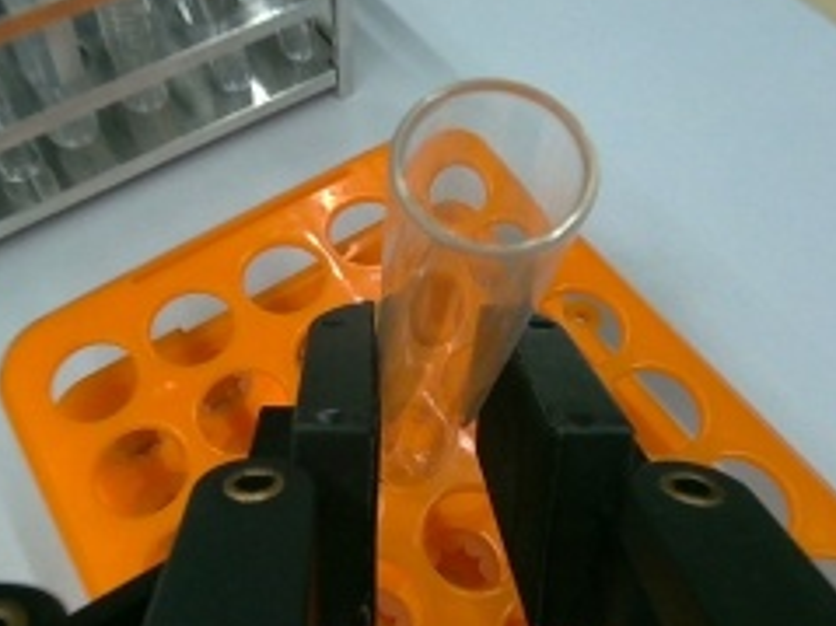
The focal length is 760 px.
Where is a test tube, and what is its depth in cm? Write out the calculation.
Location: (494, 176)
Edges: (381, 276), (545, 288)
Span in pixels = sqrt((545 - 381)^2 + (288 - 276)^2) = 164 px
Real span ≈ 1.6 cm
Distance = focal length * real span / span in pixels = 760 * 1.6 / 164 = 7.4 cm
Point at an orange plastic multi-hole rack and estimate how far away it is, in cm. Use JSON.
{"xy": [145, 372], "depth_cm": 15.4}
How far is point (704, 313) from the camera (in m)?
0.22
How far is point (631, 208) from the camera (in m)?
0.23
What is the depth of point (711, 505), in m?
0.07
